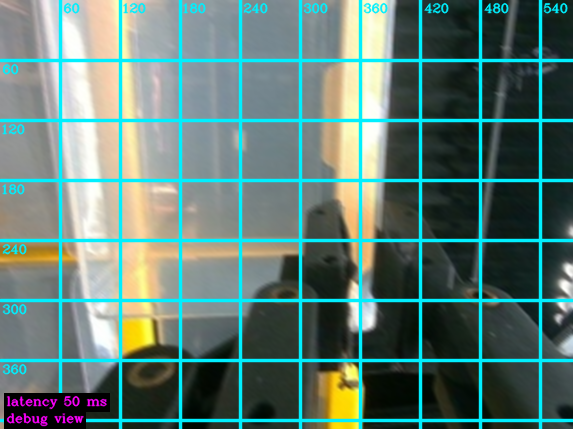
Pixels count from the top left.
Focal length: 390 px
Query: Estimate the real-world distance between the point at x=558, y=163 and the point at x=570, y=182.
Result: 6.8 inches
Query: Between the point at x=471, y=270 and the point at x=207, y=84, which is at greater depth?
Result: the point at x=471, y=270
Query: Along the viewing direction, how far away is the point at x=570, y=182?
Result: 88.0 inches
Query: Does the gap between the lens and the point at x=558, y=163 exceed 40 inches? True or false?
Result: true
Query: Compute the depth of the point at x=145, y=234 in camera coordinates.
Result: 7.0 inches
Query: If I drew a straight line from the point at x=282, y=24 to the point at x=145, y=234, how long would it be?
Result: 4.2 inches
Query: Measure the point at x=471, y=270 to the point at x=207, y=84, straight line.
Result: 97.1 inches
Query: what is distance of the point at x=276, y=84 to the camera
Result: 6.6 inches
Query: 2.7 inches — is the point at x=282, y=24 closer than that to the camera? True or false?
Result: false
